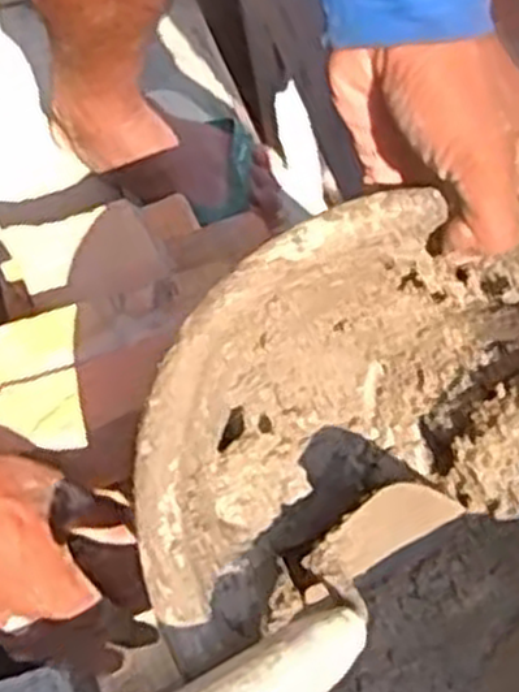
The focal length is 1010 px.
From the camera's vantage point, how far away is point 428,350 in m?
0.554

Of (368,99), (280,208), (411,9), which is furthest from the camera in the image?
(280,208)

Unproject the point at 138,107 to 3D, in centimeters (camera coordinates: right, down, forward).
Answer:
(-9.9, -19.6, 82.8)

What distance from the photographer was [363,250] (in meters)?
0.431

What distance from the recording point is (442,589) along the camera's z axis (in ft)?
1.787

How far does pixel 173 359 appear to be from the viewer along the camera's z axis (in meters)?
0.409

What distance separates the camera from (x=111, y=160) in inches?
32.33

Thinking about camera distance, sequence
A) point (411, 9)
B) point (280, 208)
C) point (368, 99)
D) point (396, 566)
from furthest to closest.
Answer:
1. point (280, 208)
2. point (396, 566)
3. point (368, 99)
4. point (411, 9)

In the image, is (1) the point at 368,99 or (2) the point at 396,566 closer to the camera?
(1) the point at 368,99

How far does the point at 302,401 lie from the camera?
0.549 metres

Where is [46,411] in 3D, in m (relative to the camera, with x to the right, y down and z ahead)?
(-0.119, 0.036, 0.586)

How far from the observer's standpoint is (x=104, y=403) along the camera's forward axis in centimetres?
59.8

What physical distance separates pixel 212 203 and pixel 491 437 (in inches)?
14.69

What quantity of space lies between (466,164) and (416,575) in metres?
0.252

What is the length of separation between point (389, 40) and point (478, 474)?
10.01 inches

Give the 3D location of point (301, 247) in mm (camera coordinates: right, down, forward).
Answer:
(17, -41, 417)

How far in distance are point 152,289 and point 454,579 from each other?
0.244m

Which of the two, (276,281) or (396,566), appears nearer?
(276,281)

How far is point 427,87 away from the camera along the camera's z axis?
1.258ft

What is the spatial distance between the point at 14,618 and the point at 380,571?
189mm

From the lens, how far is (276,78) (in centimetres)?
200.5

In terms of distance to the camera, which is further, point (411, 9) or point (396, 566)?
point (396, 566)

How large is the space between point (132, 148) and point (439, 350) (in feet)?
1.219
